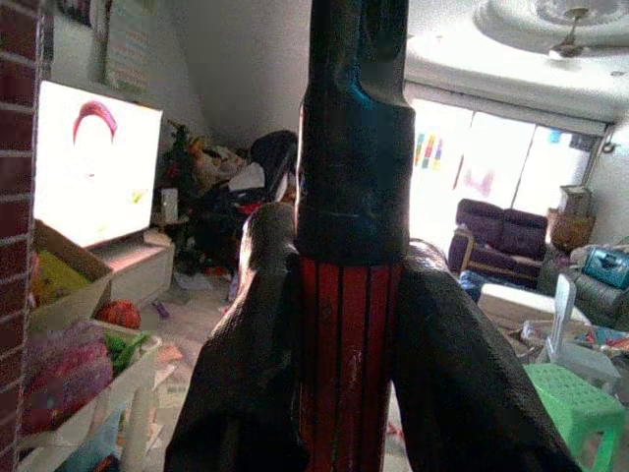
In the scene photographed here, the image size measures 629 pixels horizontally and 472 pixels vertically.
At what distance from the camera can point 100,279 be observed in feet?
3.190

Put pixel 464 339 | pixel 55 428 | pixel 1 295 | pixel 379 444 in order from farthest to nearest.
1. pixel 55 428
2. pixel 1 295
3. pixel 379 444
4. pixel 464 339

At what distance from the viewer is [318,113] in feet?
0.224

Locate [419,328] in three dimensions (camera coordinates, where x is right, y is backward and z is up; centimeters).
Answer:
(1.8, -7.1, -1.7)

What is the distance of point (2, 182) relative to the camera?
1.339ft

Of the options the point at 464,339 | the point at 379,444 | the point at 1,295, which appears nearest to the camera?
the point at 464,339

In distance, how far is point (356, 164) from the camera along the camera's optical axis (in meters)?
0.068

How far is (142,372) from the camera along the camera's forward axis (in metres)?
0.942

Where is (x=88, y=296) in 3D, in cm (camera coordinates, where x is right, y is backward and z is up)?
(-54.9, -95.4, -15.2)

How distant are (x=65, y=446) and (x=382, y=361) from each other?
844mm

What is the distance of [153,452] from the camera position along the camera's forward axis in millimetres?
1102

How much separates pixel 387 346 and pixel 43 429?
0.834 m

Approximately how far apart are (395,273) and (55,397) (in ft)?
2.728

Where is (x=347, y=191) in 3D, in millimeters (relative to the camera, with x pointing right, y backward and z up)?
(5, -69, 7)

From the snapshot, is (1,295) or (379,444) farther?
(1,295)

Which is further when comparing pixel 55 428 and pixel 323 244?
pixel 55 428

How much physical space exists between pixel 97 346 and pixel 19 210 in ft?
1.456

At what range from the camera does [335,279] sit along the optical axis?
0.241 ft

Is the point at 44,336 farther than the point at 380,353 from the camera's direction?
Yes

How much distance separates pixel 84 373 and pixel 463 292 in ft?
2.826

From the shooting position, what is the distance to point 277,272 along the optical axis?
0.242 feet

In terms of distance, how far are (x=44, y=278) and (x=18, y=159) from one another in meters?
0.659

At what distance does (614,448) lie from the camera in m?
1.135
